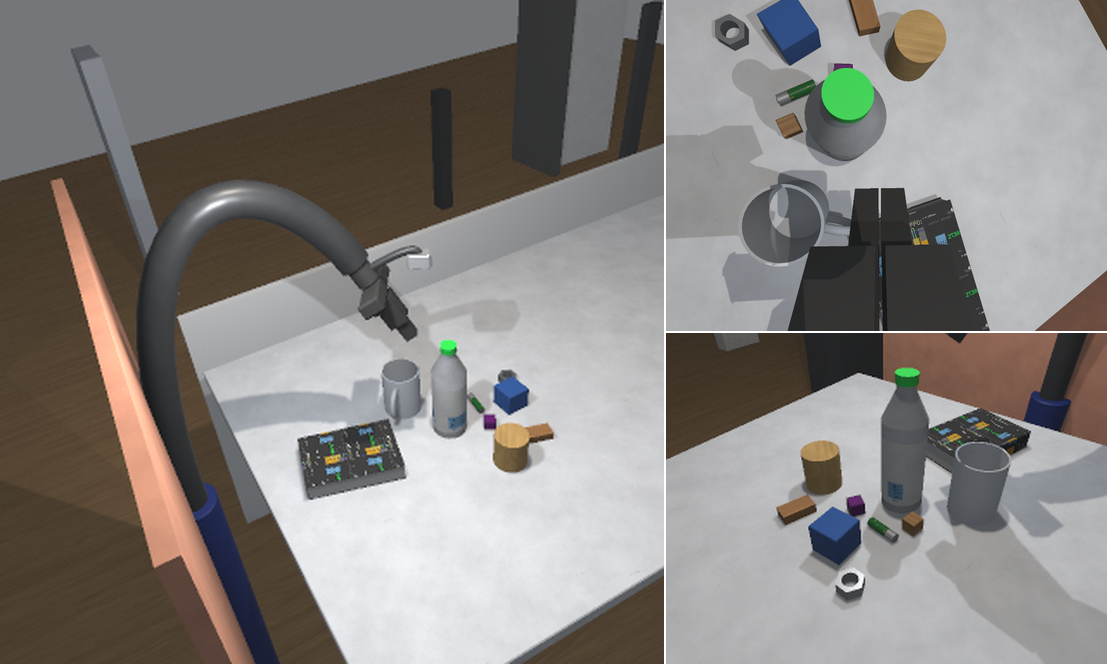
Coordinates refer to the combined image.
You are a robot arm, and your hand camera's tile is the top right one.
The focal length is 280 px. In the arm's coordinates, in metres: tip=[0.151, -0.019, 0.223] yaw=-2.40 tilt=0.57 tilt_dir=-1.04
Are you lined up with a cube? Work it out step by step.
Cube: pixel (789, 125)
Spot straight below the gripper: (855, 183)
Offset right in the image ≈ -0.078 m
Offset up in the image ≈ 0.070 m
Image right, in the arm's axes = (cos(yaw), sin(yaw)) = (cos(-2.40), sin(-2.40)) = (-0.737, -0.675)
Image up, in the arm's axes = (-sin(yaw), cos(yaw)) = (0.675, -0.737)
Move = offset right × image right + offset up × image up = -0.078 × (-0.737, -0.675) + 0.070 × (0.675, -0.737) = (0.105, 0.001) m
New position = tip + move = (0.151, -0.019) + (0.105, 0.001) = (0.256, -0.018) m
Length of the move = √(0.105² + 0.001²) = 0.105 m
Lined up (within 0.02 m)? 0.105 ≥ 0.02, so no
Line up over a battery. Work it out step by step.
Battery: pixel (795, 92)
Spot straight below the gripper: (855, 183)
Offset right in the image ≈ -0.072 m
Offset up in the image ≈ 0.112 m
Image right, in the arm's axes = (cos(yaw), sin(yaw)) = (cos(-2.40), sin(-2.40)) = (-0.737, -0.675)
Image up, in the arm's axes = (-sin(yaw), cos(yaw)) = (0.675, -0.737)
Move = offset right × image right + offset up × image up = -0.072 × (-0.737, -0.675) + 0.112 × (0.675, -0.737) = (0.129, -0.034) m
New position = tip + move = (0.151, -0.019) + (0.129, -0.034) = (0.280, -0.053) m
Length of the move = √(0.129² + (-0.034)²) = 0.133 m
Lined up before moving (within 0.02 m)? 0.133 ≥ 0.02, so no
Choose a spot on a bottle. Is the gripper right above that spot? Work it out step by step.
Bottle: pixel (846, 107)
Spot straight below the gripper: (855, 183)
Offset right in the image ≈ -0.014 m
Offset up in the image ≈ 0.053 m
Image right, in the arm's axes = (cos(yaw), sin(yaw)) = (cos(-2.40), sin(-2.40)) = (-0.737, -0.675)
Image up, in the arm's axes = (-sin(yaw), cos(yaw)) = (0.675, -0.737)
Move = offset right × image right + offset up × image up = -0.014 × (-0.737, -0.675) + 0.053 × (0.675, -0.737) = (0.046, -0.030) m
New position = tip + move = (0.151, -0.019) + (0.046, -0.030) = (0.197, -0.049) m
Length of the move = √(0.046² + (-0.030)²) = 0.055 m
Lined up (within 0.02 m)? 0.055 ≥ 0.02, so no
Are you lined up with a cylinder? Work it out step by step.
Cylinder: pixel (914, 44)
Spot straight below the gripper: (855, 183)
Offset right in the image ≈ 0.065 m
Offset up in the image ≈ 0.156 m
Image right, in the arm's axes = (cos(yaw), sin(yaw)) = (cos(-2.40), sin(-2.40)) = (-0.737, -0.675)
Image up, in the arm's axes = (-sin(yaw), cos(yaw)) = (0.675, -0.737)
Move = offset right × image right + offset up × image up = 0.065 × (-0.737, -0.675) + 0.156 × (0.675, -0.737) = (0.057, -0.159) m
New position = tip + move = (0.151, -0.019) + (0.057, -0.159) = (0.208, -0.178) m
Length of the move = √(0.057² + (-0.159)²) = 0.169 m
Lined up (within 0.02 m)? 0.169 ≥ 0.02, so no
